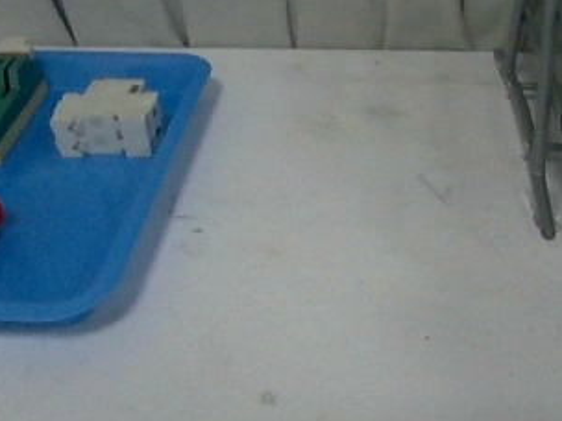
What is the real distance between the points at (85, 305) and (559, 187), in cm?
33.8
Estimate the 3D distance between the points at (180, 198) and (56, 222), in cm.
11.0
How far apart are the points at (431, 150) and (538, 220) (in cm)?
12.1
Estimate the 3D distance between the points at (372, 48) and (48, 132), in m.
0.323
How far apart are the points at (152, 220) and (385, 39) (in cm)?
34.9
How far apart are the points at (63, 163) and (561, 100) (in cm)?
39.8
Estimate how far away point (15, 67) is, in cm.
61.2
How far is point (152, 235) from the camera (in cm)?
46.7
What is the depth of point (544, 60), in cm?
51.3
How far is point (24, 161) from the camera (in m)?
0.583
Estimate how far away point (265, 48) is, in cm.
74.8
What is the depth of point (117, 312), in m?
0.444
